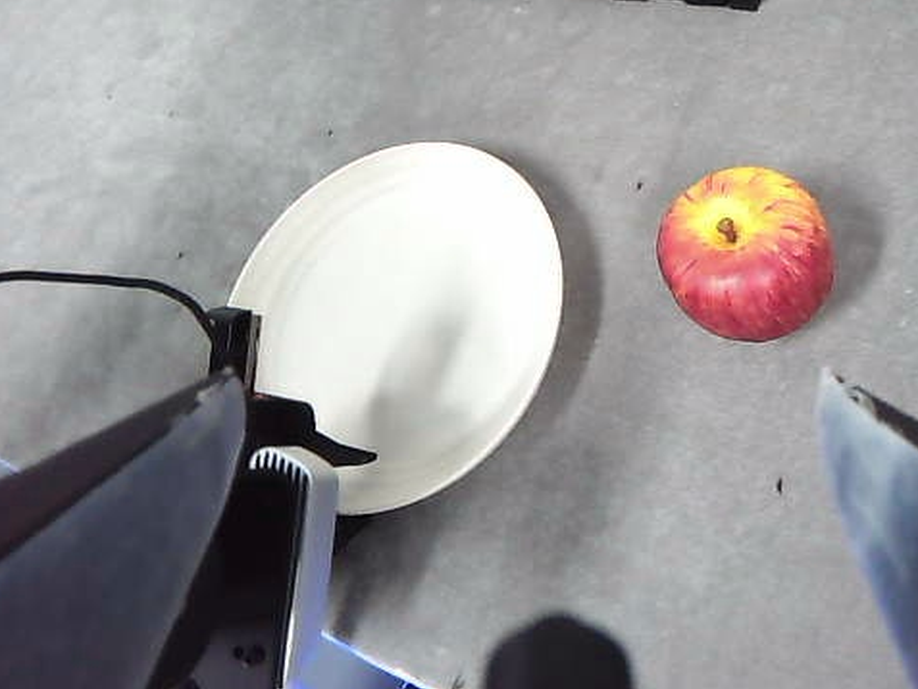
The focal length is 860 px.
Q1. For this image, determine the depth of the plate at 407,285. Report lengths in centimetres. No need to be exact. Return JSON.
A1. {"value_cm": 48}

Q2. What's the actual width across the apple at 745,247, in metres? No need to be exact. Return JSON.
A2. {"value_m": 0.07}

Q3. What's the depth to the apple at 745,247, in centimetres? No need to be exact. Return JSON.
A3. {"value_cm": 35}

